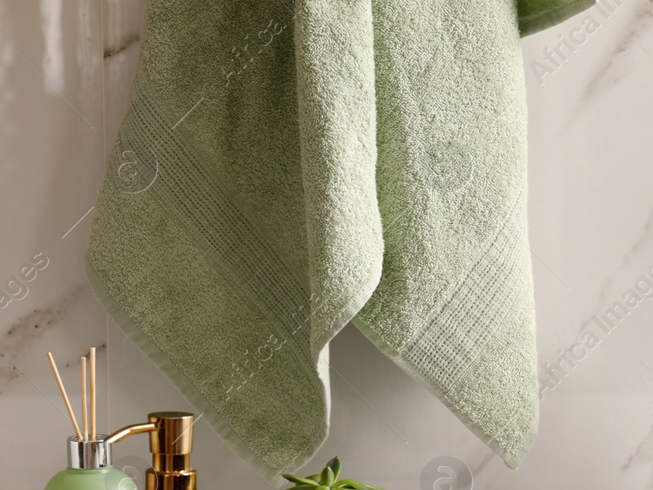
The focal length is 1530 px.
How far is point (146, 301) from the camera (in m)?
1.198
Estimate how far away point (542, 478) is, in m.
1.300
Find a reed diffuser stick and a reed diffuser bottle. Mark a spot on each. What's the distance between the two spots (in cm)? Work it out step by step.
Reed diffuser stick: at (64, 395), depth ≈ 111.8 cm
Reed diffuser bottle: at (78, 482), depth ≈ 110.9 cm
Offset across the image ≈ 6.4 cm
Depth offset = 111.8 - 110.9 = 0.9 cm
Distance = √(offset across the image² + depth offset²) = √(6.4² + 0.9²) = 6.5 cm
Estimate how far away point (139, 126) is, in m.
1.195
